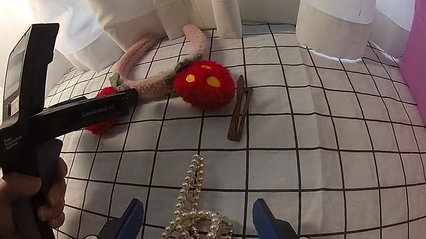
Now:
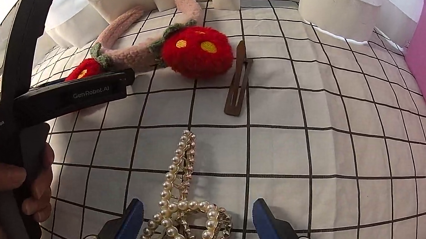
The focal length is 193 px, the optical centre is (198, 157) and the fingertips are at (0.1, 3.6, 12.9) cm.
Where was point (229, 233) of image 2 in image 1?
[231, 237]
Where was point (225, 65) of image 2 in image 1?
[228, 97]
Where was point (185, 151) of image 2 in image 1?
[195, 171]
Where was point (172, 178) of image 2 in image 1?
[185, 193]
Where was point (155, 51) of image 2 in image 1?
[168, 83]
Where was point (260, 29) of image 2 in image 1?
[260, 57]
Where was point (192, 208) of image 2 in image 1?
[200, 216]
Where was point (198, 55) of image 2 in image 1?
[204, 89]
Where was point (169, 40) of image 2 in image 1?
[180, 74]
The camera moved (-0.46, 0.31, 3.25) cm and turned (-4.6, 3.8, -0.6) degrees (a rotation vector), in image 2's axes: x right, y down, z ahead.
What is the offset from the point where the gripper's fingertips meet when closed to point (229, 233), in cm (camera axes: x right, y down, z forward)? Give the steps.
Same point in image 1: (231, 237)
Lens distortion: too large to triangulate
Depth by eye ≈ 12.3 cm
Right of the camera ≈ 2.1 cm
Down from the camera ≈ 5.2 cm
Offset = (right, down, depth) − fingertips = (2.1, 5.2, 12.3) − (0.1, 3.6, 12.9) = (2.0, 1.6, -0.6) cm
Is that point where the fingertips would close? maybe
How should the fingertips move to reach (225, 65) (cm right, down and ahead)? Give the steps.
Same point in image 1: (228, 97)
Lens distortion: too large to triangulate
Depth by eye ≈ 14.6 cm
Right of the camera ≈ 2.3 cm
Down from the camera ≈ -7.6 cm
Offset = (right, down, depth) − fingertips = (2.3, -7.6, 14.6) − (0.1, 3.6, 12.9) = (2.2, -11.2, 1.7) cm
Is that point where the fingertips would close? no
